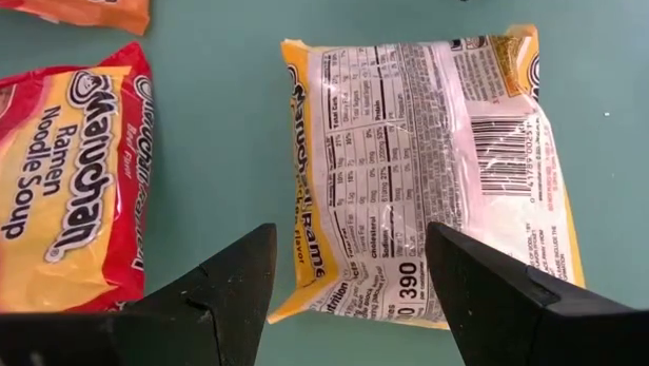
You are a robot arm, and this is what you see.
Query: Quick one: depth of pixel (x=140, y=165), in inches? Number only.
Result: 5.9
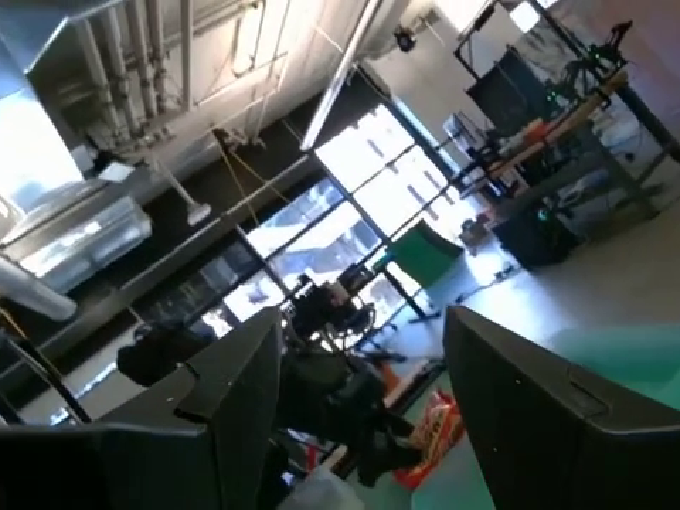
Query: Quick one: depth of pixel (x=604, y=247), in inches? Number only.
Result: 118.2
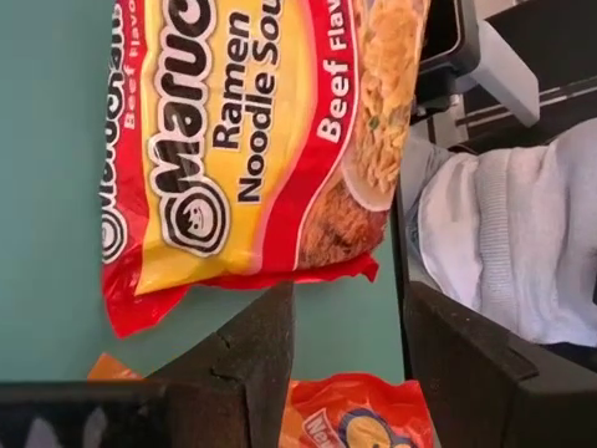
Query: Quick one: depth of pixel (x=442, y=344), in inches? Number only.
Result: 3.1
